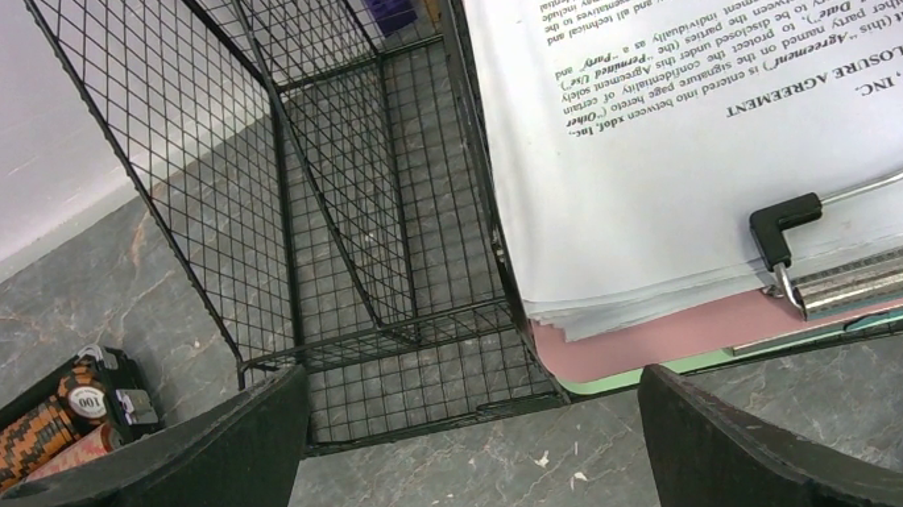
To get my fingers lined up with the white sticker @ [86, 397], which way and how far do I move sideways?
Roughly 11.2in left.
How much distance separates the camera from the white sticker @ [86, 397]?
16.2in or so.
